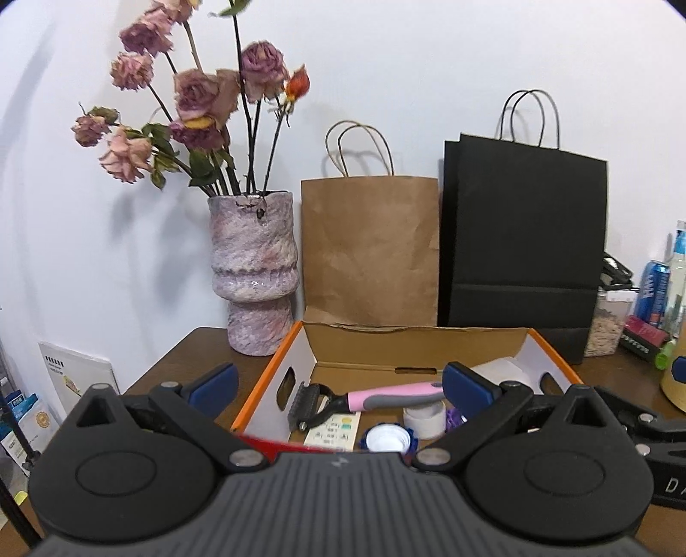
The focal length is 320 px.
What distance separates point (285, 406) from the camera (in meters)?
0.320

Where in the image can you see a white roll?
[425, 422]

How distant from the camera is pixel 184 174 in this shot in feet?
1.720

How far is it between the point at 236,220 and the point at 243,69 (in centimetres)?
19.6

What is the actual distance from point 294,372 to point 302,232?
0.236m

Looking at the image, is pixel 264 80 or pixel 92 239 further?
pixel 92 239

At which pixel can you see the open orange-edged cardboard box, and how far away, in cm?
(296, 343), 39.8 cm

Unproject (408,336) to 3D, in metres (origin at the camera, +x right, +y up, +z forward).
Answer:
(0.091, -0.068, 0.425)

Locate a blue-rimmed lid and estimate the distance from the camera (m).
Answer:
[388, 439], 0.271 m

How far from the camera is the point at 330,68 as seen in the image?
444 mm

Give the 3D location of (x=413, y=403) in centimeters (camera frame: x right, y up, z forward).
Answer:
(7.5, -12.2, 31.3)

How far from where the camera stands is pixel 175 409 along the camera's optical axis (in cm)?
7.6

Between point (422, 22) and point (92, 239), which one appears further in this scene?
point (92, 239)

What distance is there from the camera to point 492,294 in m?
0.410

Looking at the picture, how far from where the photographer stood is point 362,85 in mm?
448

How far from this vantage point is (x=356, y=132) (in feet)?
1.556

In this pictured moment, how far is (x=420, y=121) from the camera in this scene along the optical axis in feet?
1.499

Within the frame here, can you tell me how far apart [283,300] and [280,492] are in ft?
1.461

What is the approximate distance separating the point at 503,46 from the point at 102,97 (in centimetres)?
83.5

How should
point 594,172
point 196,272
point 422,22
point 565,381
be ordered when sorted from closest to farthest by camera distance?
point 565,381
point 594,172
point 422,22
point 196,272

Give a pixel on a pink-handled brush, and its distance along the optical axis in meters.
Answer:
(386, 395), 0.320 meters
